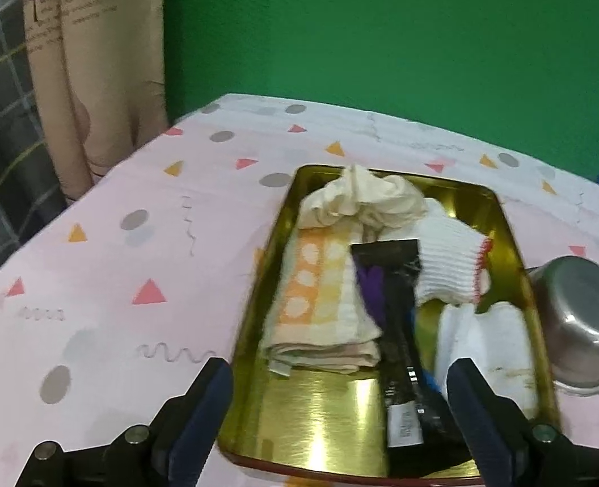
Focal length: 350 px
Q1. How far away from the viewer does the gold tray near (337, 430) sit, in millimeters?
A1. Estimated at 180 mm.

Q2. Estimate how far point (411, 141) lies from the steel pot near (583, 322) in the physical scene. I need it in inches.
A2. Best guess: 12.4 in.

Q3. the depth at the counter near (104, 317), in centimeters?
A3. Roughly 24.1 cm from the viewpoint.

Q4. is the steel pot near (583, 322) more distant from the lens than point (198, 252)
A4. Nope.

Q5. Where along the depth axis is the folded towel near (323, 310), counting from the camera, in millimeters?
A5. Close to 207 mm.

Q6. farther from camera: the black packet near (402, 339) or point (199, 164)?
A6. Point (199, 164) is further.

